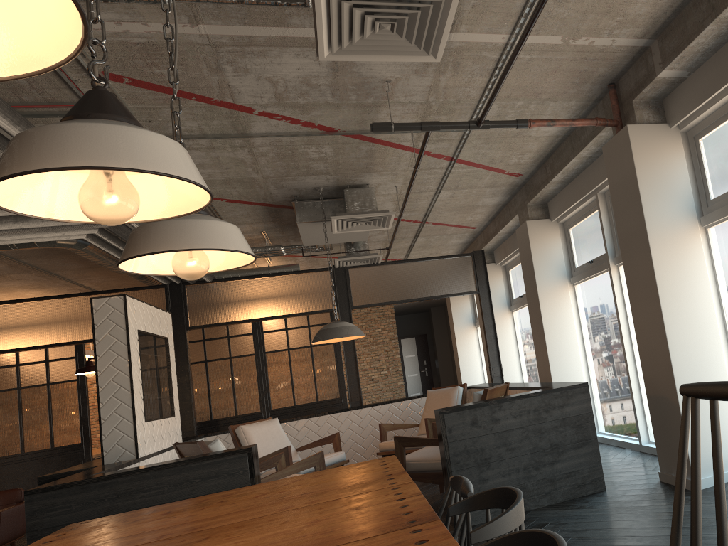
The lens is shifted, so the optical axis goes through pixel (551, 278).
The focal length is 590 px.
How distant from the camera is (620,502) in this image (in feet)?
13.5

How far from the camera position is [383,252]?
31.1ft

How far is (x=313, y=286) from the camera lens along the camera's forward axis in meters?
8.02

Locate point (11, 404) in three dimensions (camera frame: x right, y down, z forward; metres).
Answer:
(-6.92, 1.61, 7.59)

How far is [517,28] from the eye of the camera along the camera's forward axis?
3.65m

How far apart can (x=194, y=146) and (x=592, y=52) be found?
3099mm

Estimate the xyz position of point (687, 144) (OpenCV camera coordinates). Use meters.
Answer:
(1.05, -1.04, 4.60)

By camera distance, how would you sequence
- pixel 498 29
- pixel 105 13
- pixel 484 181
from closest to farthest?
pixel 105 13 → pixel 498 29 → pixel 484 181

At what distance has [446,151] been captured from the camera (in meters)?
5.52

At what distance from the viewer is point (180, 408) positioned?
7.28 metres

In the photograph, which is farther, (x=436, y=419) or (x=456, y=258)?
(x=456, y=258)

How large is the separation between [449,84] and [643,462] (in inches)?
140

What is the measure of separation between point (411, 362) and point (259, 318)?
7.82 metres

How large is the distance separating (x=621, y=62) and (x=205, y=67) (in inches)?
107

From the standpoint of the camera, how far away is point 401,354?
1529cm

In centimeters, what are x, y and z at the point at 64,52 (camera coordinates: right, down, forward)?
(-58, -27, 71)

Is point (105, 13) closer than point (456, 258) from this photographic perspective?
Yes

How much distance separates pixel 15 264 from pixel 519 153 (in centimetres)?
602

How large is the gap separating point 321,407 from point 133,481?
532cm

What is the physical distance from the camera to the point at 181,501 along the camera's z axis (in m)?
2.23

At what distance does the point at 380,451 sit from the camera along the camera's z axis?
6342 mm

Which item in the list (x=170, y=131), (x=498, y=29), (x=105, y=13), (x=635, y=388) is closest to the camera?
(x=105, y=13)

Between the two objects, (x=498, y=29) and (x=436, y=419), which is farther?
(x=436, y=419)
